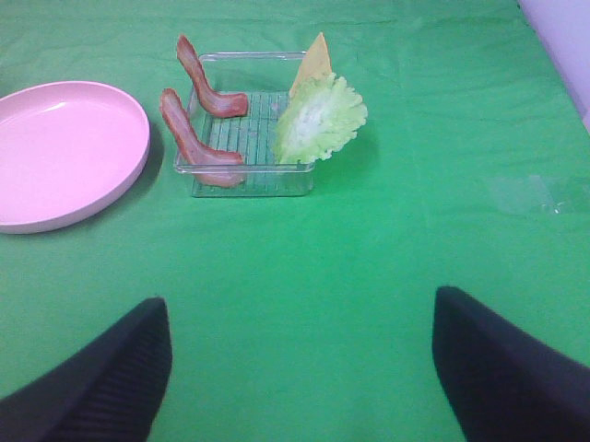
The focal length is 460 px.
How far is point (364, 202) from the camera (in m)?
0.453
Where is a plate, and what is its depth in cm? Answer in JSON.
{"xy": [75, 137], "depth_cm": 50.8}
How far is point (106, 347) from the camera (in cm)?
9.0
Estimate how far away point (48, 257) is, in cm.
41.7
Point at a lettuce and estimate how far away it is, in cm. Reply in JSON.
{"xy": [324, 114], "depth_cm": 45.2}
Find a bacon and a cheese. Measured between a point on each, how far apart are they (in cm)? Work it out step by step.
Bacon: pixel (230, 105), depth: about 53.6 cm
Cheese: pixel (316, 64), depth: about 49.1 cm
Offset in the image plane: about 10.3 cm
Depth offset = 53.6 - 49.1 = 4.5 cm
Distance = sqrt(offset in the image plane^2 + depth offset^2) = sqrt(10.3^2 + 4.5^2) = 11.2 cm
